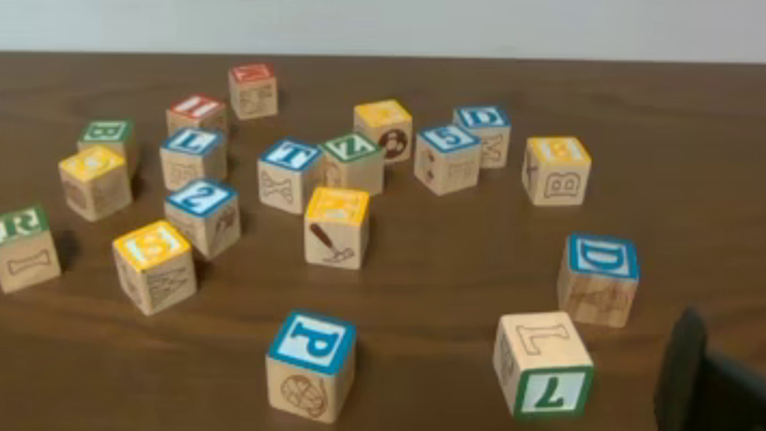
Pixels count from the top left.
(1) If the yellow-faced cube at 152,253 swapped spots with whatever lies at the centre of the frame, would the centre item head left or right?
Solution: left
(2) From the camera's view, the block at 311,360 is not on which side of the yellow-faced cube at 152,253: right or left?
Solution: left
